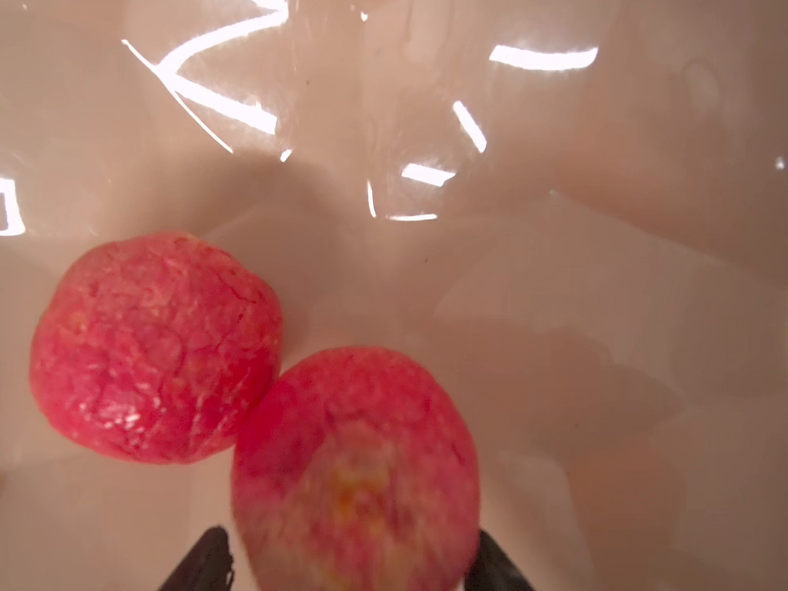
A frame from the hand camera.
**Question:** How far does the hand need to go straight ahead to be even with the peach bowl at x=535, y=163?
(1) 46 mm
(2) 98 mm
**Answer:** (1)

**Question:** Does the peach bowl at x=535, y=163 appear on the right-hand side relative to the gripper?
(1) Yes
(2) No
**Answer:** (1)

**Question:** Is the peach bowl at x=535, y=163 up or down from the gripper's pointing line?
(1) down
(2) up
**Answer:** (2)

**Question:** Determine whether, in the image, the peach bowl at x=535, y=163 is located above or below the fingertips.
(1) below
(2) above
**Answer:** (2)

